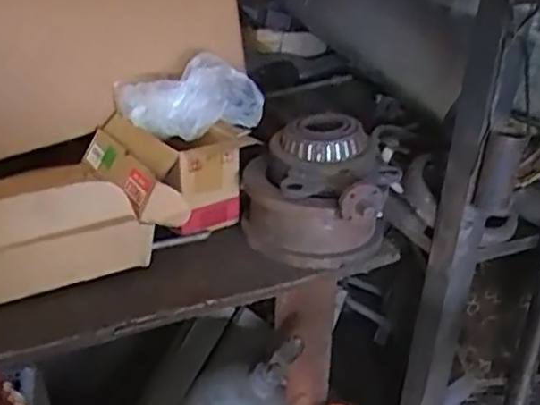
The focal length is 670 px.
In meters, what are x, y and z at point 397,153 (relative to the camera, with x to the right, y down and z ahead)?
(0.221, -0.085, 1.144)

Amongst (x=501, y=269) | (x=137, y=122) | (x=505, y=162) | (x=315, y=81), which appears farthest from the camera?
(x=315, y=81)

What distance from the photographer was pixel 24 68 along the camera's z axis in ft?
3.777

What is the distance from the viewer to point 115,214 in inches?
34.20

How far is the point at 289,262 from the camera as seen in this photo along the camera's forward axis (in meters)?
0.966

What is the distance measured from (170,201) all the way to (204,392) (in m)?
0.323

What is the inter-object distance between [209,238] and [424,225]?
0.326 meters

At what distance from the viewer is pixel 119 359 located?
126.8cm

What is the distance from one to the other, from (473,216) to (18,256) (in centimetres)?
62.2

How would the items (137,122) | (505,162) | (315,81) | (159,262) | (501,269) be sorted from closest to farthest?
(505,162) < (159,262) < (137,122) < (501,269) < (315,81)

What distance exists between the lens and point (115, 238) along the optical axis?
35.48 inches

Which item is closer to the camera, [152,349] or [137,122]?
[137,122]

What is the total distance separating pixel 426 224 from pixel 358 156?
0.164 m

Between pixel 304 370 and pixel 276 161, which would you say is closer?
pixel 276 161

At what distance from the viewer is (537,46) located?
51.04 inches

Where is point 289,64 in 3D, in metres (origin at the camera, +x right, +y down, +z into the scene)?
(0.045, -0.320, 1.546)

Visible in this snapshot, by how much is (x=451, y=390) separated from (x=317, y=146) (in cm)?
47.6

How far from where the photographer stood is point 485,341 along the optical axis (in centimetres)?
124.0

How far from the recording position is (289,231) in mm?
964

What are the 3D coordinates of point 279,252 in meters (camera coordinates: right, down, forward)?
(0.014, 0.074, 0.983)

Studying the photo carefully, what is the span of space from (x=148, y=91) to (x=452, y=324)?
591mm

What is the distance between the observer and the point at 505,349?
47.06 inches

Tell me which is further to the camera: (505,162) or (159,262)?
(159,262)
